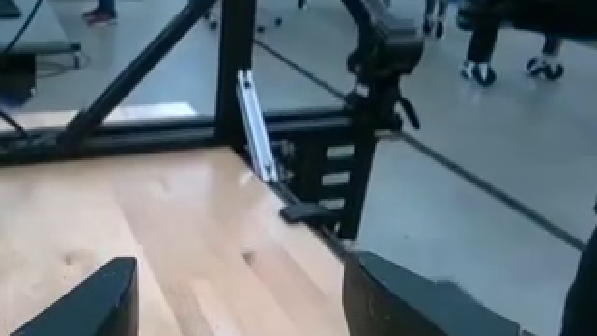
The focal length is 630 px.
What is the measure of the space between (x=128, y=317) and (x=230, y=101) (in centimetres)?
76.7

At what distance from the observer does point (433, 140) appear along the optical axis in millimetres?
3464

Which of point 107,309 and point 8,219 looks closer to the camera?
point 107,309

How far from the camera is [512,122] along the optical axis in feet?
12.561

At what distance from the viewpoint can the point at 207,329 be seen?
51.2 centimetres

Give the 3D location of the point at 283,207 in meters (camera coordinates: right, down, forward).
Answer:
(-0.020, 0.044, 0.709)

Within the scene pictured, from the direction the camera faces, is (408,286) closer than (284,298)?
Yes

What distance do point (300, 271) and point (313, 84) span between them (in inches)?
127.47

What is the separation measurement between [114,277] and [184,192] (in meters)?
0.642

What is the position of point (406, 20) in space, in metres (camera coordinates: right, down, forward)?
(0.146, -0.207, 0.916)

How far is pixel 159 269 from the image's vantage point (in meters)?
0.578

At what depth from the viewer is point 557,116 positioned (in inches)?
158.49

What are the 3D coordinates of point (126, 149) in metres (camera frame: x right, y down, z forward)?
(-0.225, -0.024, 0.795)

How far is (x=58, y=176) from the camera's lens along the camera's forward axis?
717 millimetres

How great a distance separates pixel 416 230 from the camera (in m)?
2.567

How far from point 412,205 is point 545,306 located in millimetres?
700

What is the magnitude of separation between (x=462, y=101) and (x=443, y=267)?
1978 millimetres

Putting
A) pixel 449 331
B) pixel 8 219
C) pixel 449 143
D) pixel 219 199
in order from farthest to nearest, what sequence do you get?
pixel 449 143
pixel 219 199
pixel 8 219
pixel 449 331

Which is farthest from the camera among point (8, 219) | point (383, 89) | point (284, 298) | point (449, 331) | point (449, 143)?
point (449, 143)

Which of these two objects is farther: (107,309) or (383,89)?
(383,89)

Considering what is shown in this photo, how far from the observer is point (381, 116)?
0.976 m

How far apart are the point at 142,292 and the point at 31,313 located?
9.8 cm

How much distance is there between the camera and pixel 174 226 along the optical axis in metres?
0.652
